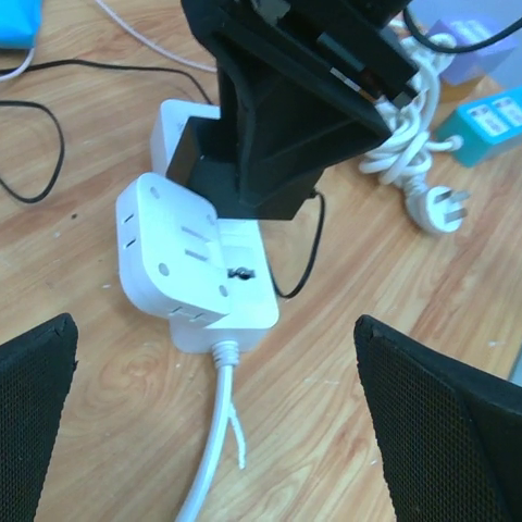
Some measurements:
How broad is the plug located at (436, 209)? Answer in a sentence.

The plug located at (436, 209) has a width of 41 millimeters.

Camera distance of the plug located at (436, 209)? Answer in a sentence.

From the viewpoint of this photo, the plug located at (436, 209) is 337 millimeters away.

